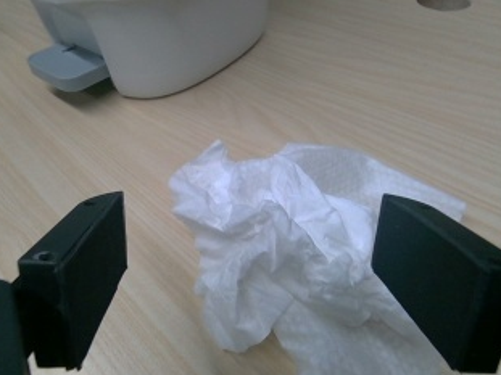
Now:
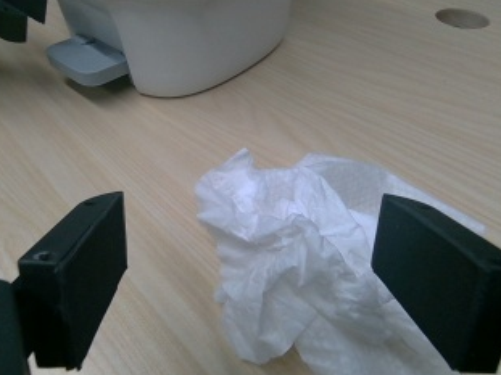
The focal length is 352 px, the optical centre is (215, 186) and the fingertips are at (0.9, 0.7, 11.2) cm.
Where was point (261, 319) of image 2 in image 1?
[237, 307]
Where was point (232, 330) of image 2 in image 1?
[213, 321]
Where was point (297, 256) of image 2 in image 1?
[267, 242]
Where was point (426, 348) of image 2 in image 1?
[406, 327]
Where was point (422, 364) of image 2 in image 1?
[404, 344]
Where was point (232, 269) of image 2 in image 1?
[211, 260]
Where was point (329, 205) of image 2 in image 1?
[304, 191]
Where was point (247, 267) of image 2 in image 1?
[224, 258]
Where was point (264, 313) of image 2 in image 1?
[241, 301]
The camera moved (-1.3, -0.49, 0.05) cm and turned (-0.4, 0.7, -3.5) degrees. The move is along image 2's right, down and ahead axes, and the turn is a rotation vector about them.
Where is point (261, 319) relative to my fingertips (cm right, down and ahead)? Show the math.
Match in image 1: (237, 307)
Lens distortion: small
Corrected for the turn = (237, 307) rotated by (0.4, -0.7, 3.5) degrees = (225, 305)
Disparity in x = 225 - 261 = -36 px
Pixels from centre = 225 - 215 = 10 px
Depth = (focal length × move right - pixels from centre × move ahead) / disparity = (352 × (-1.3) - 10 × 0.05) / (-36) = (-457.6 - 0.5) / (-36) = -458.1 / (-36) = 12.7 cm
Right of the camera = (x - centre x) × depth / focal length = (261 - 215) × 12.7 / 352 = 1.7 cm
Down from the camera = (y - centre y) × depth / focal length = (319 - 186) × 12.7 / 352 = 4.8 cm
Offset = (right, down, depth) - fingertips = (1.7, 4.8, 12.7) - (0.9, 0.7, 11.2) = (0.8, 4.1, 1.5) cm
Is that point where the fingertips would close? no
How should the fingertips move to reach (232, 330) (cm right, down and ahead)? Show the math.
Match in image 1: (213, 321)
Lens distortion: small
Corrected for the turn = (213, 321) rotated by (0.4, -0.7, 3.5) degrees = (201, 318)
Disparity in x = 201 - 232 = -31 px
Pixels from centre = 201 - 215 = -14 px
Depth = (focal length × move right - pixels from centre × move ahead) / disparity = (352 × (-1.3) - (-14) × 0.05) / (-31) = (-457.6 - (-0.7)) / (-31) = -456.9 / (-31) = 14.7 cm
Right of the camera = (x - centre x) × depth / focal length = (232 - 215) × 14.7 / 352 = 0.7 cm
Down from the camera = (y - centre y) × depth / focal length = (330 - 186) × 14.7 / 352 = 6.0 cm
Offset = (right, down, depth) - fingertips = (0.7, 6.0, 14.7) - (0.9, 0.7, 11.2) = (-0.2, 5.3, 3.5) cm
Is that point where the fingertips would close? no
